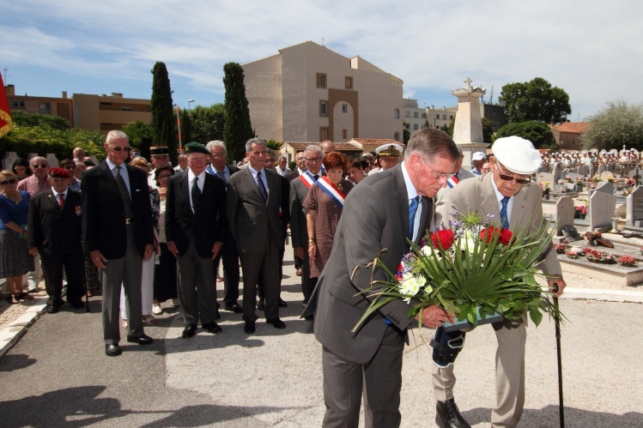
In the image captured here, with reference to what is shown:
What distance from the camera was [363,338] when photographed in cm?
244

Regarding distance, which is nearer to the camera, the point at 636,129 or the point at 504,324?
the point at 504,324

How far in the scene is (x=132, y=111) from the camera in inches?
2936

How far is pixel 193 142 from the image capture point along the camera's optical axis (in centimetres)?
544

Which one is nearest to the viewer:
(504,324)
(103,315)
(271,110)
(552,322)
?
(504,324)

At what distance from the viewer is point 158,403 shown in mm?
3776

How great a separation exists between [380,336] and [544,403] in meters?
2.13

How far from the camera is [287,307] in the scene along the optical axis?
643 cm

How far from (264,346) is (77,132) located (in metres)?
35.6

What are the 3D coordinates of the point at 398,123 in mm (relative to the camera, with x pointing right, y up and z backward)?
(10524, 12409, -63517)

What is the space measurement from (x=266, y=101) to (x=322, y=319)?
5204cm

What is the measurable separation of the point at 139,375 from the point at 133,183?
1.98 m

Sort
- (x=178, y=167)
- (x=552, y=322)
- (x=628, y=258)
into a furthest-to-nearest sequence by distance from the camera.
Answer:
1. (x=178, y=167)
2. (x=628, y=258)
3. (x=552, y=322)

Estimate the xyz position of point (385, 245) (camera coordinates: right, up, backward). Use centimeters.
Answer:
(33, -16, -239)

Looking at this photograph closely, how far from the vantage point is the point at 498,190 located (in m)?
3.28

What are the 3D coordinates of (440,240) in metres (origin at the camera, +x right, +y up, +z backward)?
(0.64, -0.14, -2.51)

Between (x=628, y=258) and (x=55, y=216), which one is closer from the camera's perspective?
(x=55, y=216)

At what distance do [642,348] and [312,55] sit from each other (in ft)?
175

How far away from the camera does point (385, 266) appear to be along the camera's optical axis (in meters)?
2.33

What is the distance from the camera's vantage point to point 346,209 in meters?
2.46

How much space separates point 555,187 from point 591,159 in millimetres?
16352

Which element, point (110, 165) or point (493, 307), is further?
point (110, 165)

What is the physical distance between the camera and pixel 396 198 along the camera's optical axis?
2.42 m
